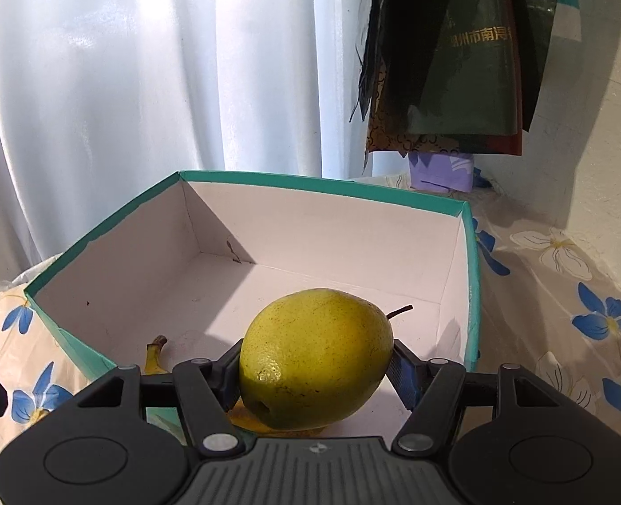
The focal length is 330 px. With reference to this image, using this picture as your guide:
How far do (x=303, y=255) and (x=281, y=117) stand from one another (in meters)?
0.240

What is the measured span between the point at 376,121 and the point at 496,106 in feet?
0.420

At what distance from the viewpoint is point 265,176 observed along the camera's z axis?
29.6 cm

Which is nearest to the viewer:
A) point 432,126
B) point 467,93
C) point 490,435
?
point 490,435

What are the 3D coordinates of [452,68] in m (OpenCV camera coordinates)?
(0.115, -0.152, 0.223)

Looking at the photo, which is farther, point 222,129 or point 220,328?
point 222,129

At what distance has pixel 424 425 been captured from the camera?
0.194ft

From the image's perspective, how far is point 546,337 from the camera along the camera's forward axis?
243mm

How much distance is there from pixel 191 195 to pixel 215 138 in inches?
6.51

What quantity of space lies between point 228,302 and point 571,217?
0.443 metres

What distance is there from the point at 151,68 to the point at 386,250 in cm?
38.8

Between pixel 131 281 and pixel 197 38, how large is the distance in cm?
32.9

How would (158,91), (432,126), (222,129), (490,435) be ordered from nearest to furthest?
(490,435), (432,126), (158,91), (222,129)

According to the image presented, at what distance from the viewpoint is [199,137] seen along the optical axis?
0.449m

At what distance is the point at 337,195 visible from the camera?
27.5 cm

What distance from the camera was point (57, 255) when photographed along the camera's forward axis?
429mm

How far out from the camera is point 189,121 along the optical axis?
1.406ft

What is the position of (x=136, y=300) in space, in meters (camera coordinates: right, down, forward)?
(-0.175, 0.047, 0.298)

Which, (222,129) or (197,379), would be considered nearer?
(197,379)

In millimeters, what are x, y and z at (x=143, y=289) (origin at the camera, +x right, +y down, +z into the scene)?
(-171, 36, 308)

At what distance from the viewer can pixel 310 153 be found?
0.503 meters

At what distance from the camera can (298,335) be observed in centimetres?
10.2

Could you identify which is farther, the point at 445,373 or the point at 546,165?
the point at 546,165
